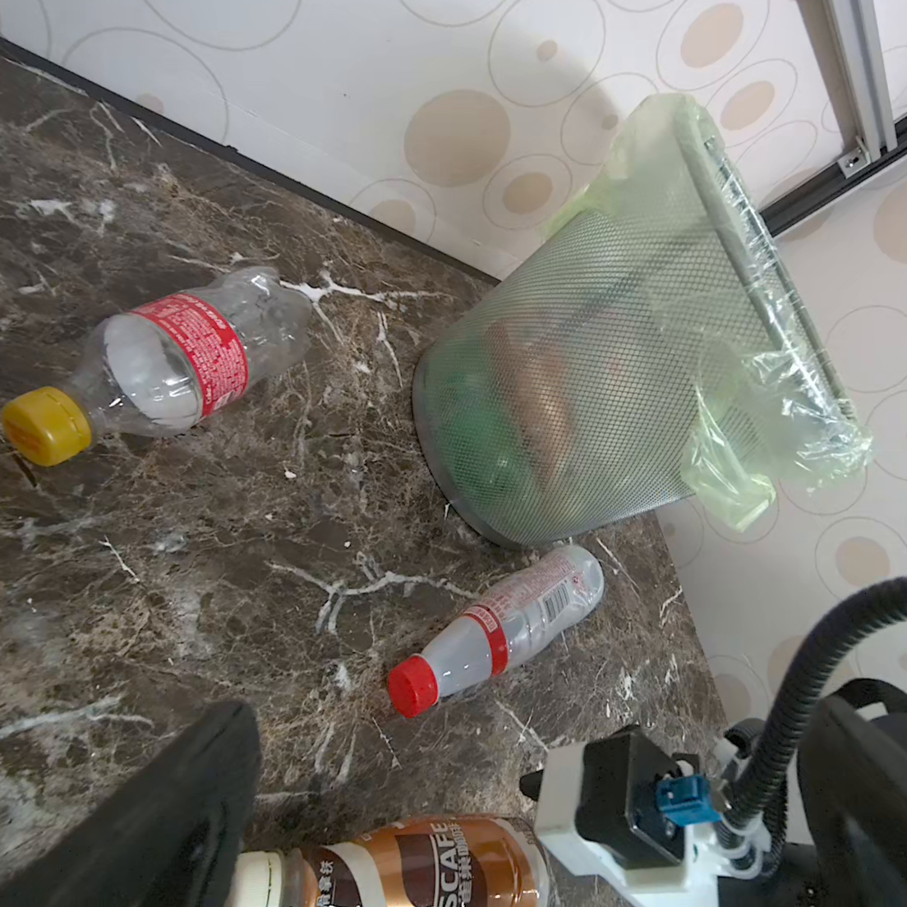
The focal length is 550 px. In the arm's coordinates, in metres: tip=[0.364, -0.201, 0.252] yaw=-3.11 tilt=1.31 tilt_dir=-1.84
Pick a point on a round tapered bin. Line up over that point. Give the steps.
Round tapered bin: pixel (597, 370)
Spot straight below the gripper: (50, 846)
Error right in the image ≈ 0.147 m
Error up in the image ≈ 0.235 m
Image right, in the arm's axes = (cos(yaw), sin(yaw)) = (cos(-3.11), sin(-3.11)) = (-1.000, -0.032)
Image up, in the arm's axes = (-sin(yaw), cos(yaw)) = (0.032, -1.000)
Move = error right · image right + error up · image up = 0.147 · (-1.000, -0.032) + 0.235 · (0.032, -1.000) = (-0.139, -0.240) m
Goal = tip + move = (0.364, -0.201) + (-0.139, -0.240) = (0.225, -0.441) m
Distance to move = √((-0.139)² + (-0.240)²) = 0.277 m
Lined up already (within 0.02 m)? 0.277 ≥ 0.02, so no
